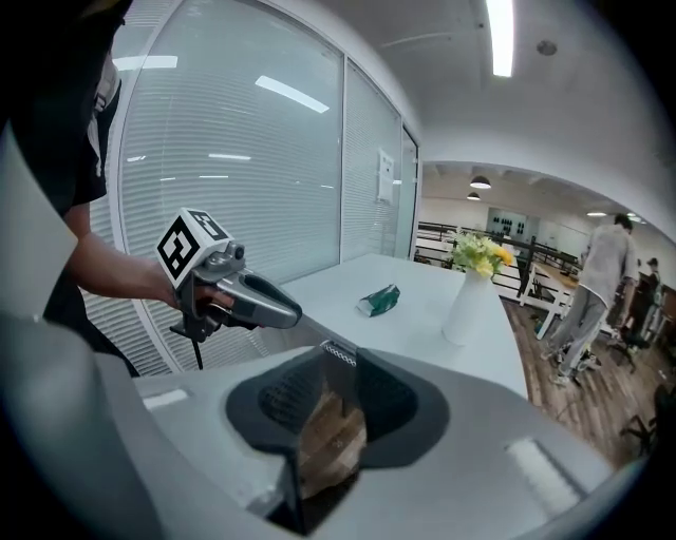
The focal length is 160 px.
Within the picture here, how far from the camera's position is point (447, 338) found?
0.42 m

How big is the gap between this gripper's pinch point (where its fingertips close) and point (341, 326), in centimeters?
42.6

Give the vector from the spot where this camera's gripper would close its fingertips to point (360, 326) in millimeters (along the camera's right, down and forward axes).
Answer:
(78, 142, 404)

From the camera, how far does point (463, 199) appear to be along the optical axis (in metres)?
3.88

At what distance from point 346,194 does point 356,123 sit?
575 millimetres

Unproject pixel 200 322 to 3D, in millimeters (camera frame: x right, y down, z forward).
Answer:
(-171, 66, 153)

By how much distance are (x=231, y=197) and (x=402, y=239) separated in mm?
2227

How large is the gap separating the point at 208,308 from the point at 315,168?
893 mm

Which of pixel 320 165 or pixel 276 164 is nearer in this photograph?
pixel 276 164

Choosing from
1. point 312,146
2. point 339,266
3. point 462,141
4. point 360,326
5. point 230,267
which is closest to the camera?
point 230,267

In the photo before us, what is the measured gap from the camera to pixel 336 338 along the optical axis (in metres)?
0.48

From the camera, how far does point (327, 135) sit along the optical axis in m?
0.80

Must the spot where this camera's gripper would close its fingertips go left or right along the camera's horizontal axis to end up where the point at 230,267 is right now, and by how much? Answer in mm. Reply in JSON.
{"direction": "left", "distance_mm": 134}

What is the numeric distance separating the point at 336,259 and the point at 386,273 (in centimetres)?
36.5

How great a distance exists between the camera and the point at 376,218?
1461 mm

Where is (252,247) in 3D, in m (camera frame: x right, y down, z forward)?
(-0.388, -0.094, 0.659)

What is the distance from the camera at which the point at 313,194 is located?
0.84m

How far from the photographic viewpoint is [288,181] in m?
0.71

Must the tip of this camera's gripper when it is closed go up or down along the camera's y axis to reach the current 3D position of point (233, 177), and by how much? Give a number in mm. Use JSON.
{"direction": "up", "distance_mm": 416}

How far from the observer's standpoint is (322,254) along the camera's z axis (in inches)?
39.86

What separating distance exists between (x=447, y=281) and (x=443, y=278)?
37 millimetres

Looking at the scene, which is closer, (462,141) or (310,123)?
(310,123)

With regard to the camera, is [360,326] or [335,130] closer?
[360,326]

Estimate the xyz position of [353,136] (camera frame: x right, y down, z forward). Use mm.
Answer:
(99, -950, 950)

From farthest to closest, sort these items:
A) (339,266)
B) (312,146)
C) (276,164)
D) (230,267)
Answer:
(339,266) > (312,146) > (276,164) > (230,267)

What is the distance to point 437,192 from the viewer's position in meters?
4.21

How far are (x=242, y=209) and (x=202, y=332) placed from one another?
1.920 ft
